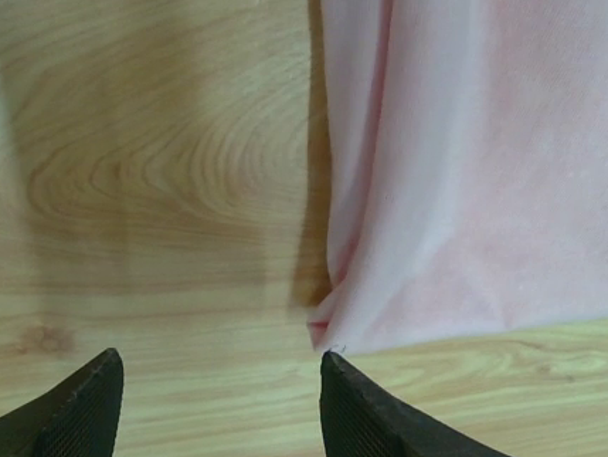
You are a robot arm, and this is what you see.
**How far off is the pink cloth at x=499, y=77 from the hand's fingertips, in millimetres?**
109 mm

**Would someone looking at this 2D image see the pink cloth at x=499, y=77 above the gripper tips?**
yes

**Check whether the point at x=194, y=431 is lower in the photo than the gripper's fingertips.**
yes

